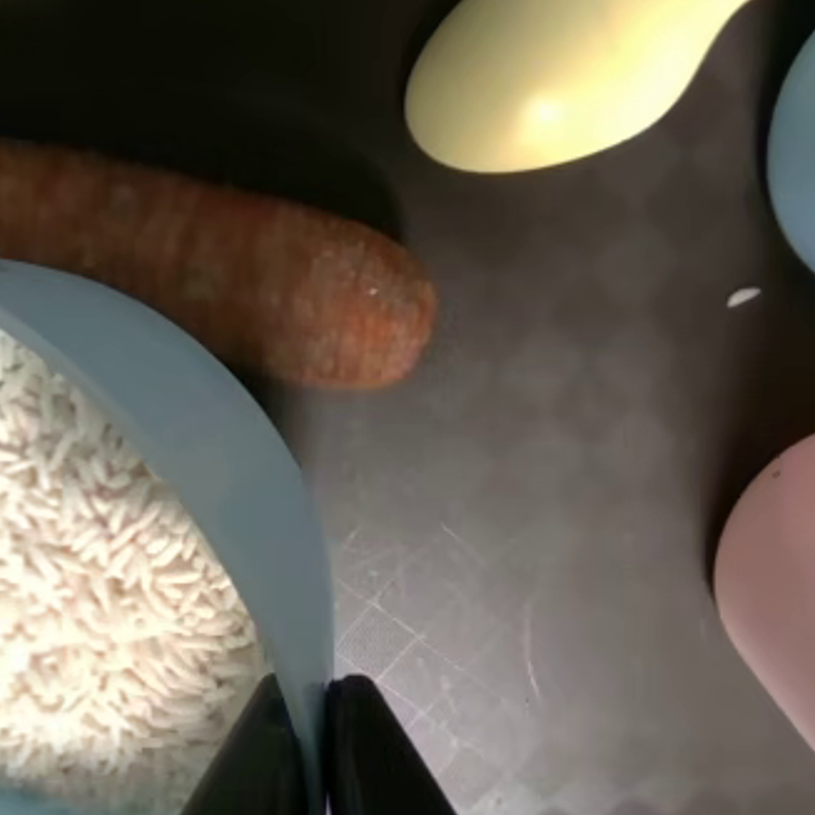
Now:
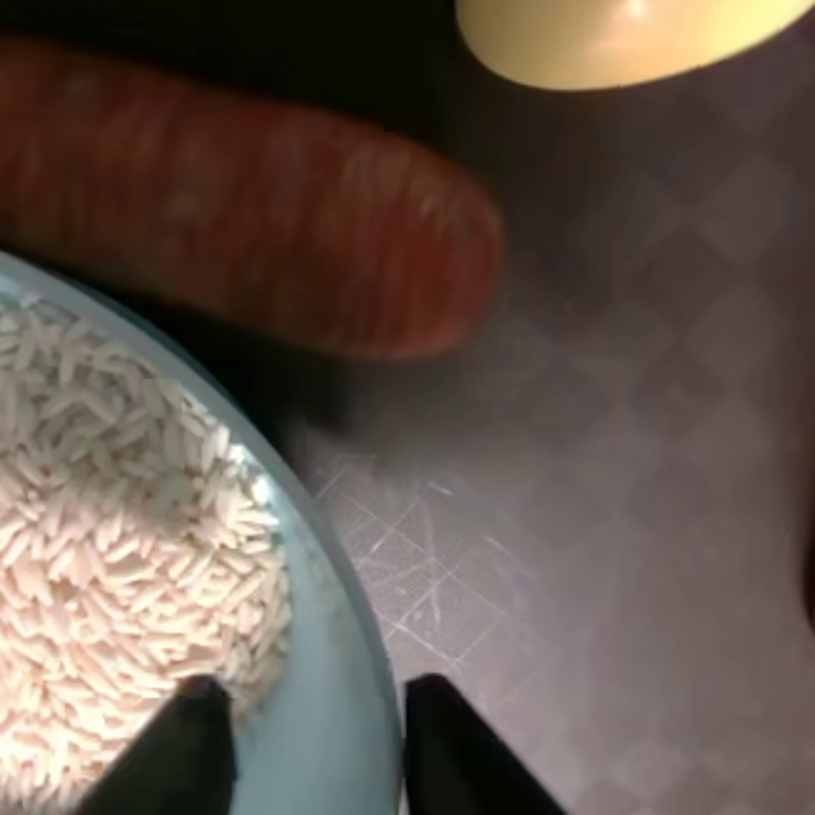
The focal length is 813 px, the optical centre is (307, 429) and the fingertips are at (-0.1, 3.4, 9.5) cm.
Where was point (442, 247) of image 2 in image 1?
[386, 317]
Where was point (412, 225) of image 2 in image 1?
[363, 303]
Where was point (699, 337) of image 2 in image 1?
[605, 362]
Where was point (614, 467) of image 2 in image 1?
[544, 465]
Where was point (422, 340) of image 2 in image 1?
[374, 378]
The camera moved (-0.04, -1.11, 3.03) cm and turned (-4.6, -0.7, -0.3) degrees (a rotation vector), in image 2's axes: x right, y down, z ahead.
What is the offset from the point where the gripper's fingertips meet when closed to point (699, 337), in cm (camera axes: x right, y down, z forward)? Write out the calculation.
In image 1: (605, 362)
Lens distortion: small
Corrected for the turn = (605, 362) rotated by (4.6, 0.7, 0.3) degrees = (620, 297)
Disparity in x = 620 - 699 = -79 px
Pixels from centre = 620 - 307 = 313 px
Depth = (focal length · move right - pixels from centre · move ahead) / disparity = (813 · (-0.04) - 313 · 3.03) / (-79) = (-32.52 - 948.39) / (-79) = -980.91 / (-79) = 12.4 cm
Right of the camera = (x - centre x) · depth / focal length = (699 - 307) · 12.4 / 813 = 6.0 cm
Down from the camera = (y - centre y) · depth / focal length = (337 - 429) · 12.4 / 813 = -1.4 cm
Offset = (right, down, depth) - fingertips = (6.0, -1.4, 12.4) - (-0.1, 3.4, 9.5) = (6.1, -4.8, 2.9) cm
Between the fingers? no
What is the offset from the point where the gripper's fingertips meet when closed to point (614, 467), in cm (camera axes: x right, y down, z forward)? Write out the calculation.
In image 1: (544, 465)
Lens distortion: small
Corrected for the turn = (544, 465) rotated by (4.6, 0.7, 0.3) degrees = (555, 401)
Disparity in y = 401 - 467 = -66 px
Pixels from centre = 401 - 429 = -28 px
Depth = (focal length · move down - pixels from centre · move ahead) / disparity = (813 · (-1.11) - (-28) · 3.03) / (-66) = (-902.43 - (-84.84)) / (-66) = -817.59 / (-66) = 12.4 cm
Right of the camera = (x - centre x) · depth / focal length = (614 - 307) · 12.4 / 813 = 4.7 cm
Down from the camera = (y - centre y) · depth / focal length = (467 - 429) · 12.4 / 813 = 0.6 cm
Offset = (right, down, depth) - fingertips = (4.7, 0.6, 12.4) - (-0.1, 3.4, 9.5) = (4.8, -2.8, 2.9) cm
Between the fingers? no
